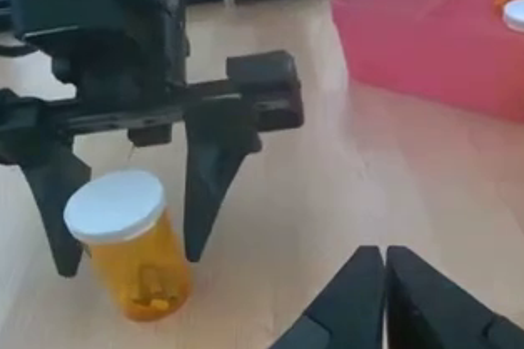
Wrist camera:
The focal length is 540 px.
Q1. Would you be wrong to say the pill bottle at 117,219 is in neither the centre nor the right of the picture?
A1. No.

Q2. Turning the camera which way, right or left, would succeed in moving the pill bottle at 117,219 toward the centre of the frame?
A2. Left.

